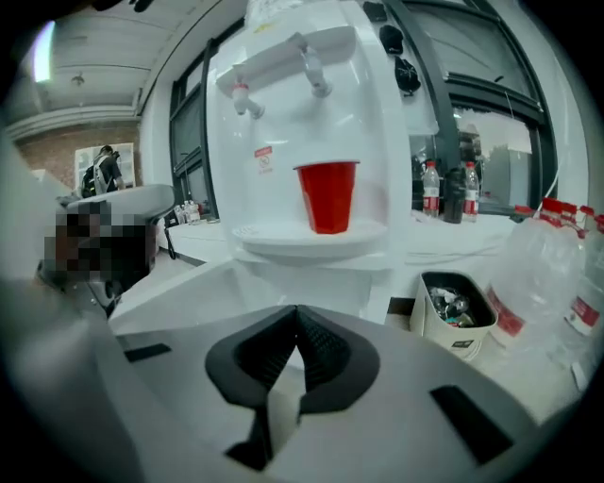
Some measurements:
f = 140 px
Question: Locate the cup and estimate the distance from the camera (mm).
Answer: [327, 196], 137 millimetres

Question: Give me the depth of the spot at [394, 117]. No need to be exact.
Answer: The distance from the camera to the spot at [394, 117] is 113 millimetres.

